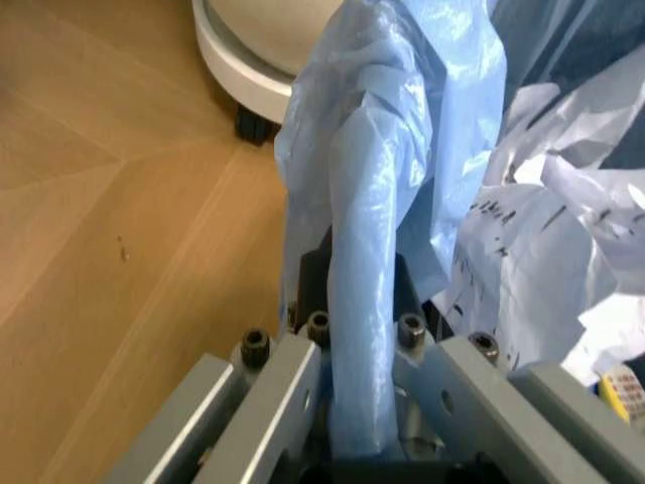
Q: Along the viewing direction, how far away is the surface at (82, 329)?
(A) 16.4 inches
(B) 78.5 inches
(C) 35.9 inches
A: A
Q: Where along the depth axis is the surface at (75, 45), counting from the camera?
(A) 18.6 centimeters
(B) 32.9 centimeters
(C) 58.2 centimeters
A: C
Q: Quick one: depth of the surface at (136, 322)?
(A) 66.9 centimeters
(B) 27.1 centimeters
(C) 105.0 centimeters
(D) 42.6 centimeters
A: D
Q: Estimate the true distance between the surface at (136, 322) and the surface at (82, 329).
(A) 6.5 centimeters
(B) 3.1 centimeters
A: A
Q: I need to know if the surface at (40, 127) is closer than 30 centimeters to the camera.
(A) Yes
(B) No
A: B
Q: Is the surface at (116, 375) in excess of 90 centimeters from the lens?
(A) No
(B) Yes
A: A
